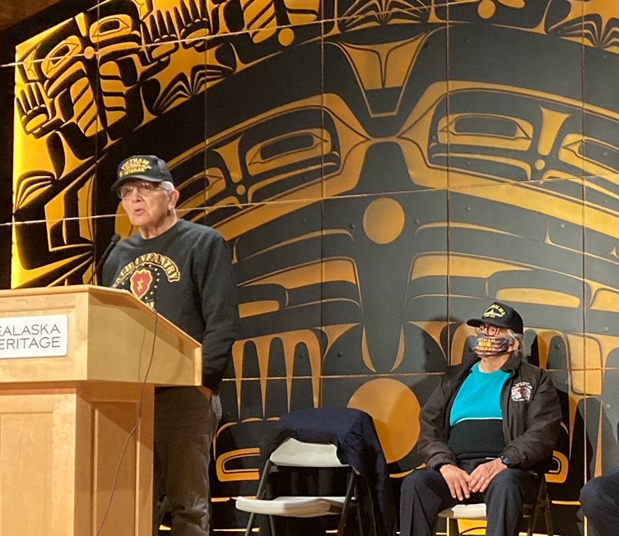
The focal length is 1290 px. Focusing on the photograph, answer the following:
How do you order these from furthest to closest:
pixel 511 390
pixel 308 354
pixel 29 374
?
pixel 308 354, pixel 511 390, pixel 29 374

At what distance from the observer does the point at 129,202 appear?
4.74 meters

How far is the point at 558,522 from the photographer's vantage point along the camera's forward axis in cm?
596

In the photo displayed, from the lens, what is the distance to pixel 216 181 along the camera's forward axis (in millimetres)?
6894

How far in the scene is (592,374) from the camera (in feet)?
19.5

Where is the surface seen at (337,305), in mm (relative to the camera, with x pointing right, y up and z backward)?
(140, -189, -6528)

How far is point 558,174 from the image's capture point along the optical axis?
6145 mm

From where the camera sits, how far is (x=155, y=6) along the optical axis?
7.17m

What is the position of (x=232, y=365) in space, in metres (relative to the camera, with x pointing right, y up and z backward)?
(-0.40, -0.51, -6.71)

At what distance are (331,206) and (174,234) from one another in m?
2.02

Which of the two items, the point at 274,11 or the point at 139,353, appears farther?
the point at 274,11

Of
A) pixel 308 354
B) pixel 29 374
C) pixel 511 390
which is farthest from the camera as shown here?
pixel 308 354

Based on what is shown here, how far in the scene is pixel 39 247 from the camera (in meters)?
7.27

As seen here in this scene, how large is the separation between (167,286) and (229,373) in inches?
82.4

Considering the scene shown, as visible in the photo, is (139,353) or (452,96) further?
(452,96)

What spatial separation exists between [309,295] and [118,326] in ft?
9.12

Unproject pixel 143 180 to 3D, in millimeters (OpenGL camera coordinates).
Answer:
(-589, 311, -4691)

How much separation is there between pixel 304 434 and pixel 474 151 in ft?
5.34

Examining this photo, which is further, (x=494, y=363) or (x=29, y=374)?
(x=494, y=363)

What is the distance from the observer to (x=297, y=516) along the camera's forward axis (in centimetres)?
586

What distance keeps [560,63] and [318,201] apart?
1400 millimetres

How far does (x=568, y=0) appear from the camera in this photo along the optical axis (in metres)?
6.19

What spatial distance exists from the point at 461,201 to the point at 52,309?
2.98 meters
